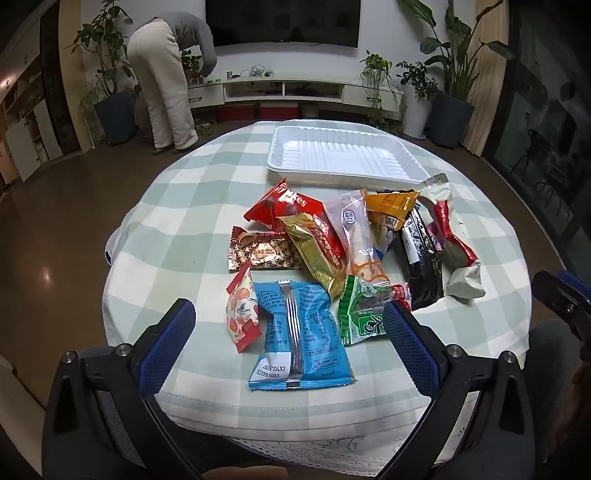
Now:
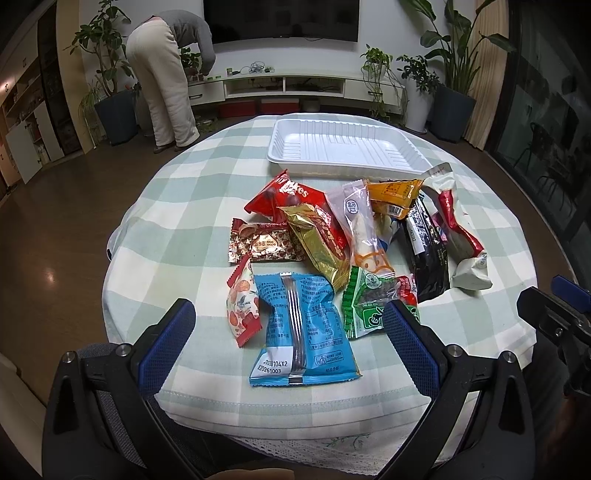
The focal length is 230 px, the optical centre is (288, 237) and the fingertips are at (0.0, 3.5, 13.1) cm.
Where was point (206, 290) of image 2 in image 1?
[205, 296]
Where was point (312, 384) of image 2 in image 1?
[309, 388]
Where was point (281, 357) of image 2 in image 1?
[280, 363]
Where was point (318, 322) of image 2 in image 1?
[315, 329]
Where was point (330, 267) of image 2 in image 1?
[327, 276]
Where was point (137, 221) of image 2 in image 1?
[137, 226]
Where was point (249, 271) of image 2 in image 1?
[249, 280]
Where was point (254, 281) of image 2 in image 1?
[253, 288]
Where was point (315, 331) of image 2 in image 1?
[312, 338]
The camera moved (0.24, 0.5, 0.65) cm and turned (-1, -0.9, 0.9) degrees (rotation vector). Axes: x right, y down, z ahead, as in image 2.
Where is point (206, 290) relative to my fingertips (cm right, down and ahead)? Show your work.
Match in image 1: (205, 296)
Lens distortion: small
Without the rotation = (205, 296) rotated by (1, 0.9, -0.9) degrees = (210, 293)
Parallax in x = 210 − 206 = 4 px, too small to triangulate
Estimated depth ≈ 21.7 cm
Right of the camera ≈ -8.4 cm
Down from the camera ≈ 5.4 cm
From the fingertips = (right, down, depth) − fingertips = (-8.4, 5.4, 21.7) − (0.0, 3.5, 13.1) = (-8.4, 1.9, 8.6) cm
Between the fingers? no
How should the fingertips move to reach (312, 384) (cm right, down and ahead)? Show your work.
Match in image 1: (309, 388)
Lens distortion: too large to triangulate
Estimated depth ≈ 15.0 cm
Right of the camera ≈ 1.8 cm
Down from the camera ≈ 11.4 cm
From the fingertips = (right, down, depth) − fingertips = (1.8, 11.4, 15.0) − (0.0, 3.5, 13.1) = (1.8, 7.9, 1.9) cm
Between the fingers? no
